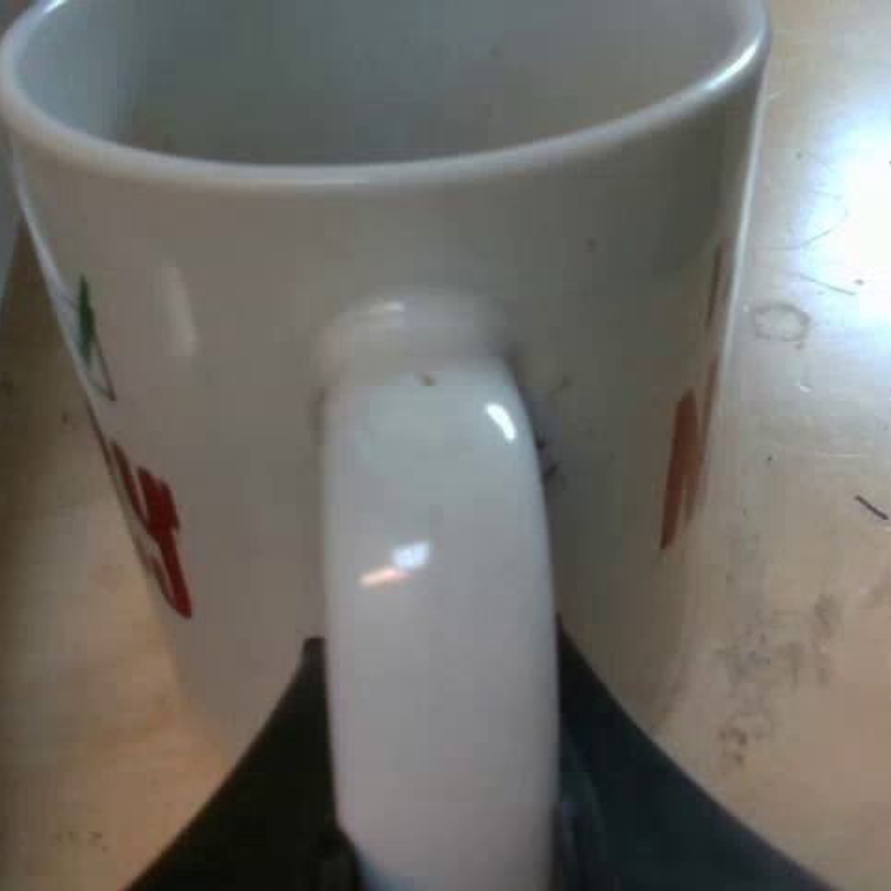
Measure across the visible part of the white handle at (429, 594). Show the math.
Actual span ≈ 1.7 cm
Endpoints: (329, 598), (550, 590)
Span in pixels = √((550 - 329)² + (598 - 590)²) = 221 px
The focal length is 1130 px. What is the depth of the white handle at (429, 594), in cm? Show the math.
Depth = focal length × actual span / span in pixels = 1130 × 1.7 / 221 = 8.7 cm
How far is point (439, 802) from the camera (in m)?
0.079
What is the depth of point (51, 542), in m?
0.202
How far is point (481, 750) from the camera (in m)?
0.080
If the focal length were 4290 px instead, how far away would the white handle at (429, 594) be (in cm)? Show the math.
Depth = focal length × actual span / span in pixels = 4290 × 1.7 / 221 = 33.0 cm
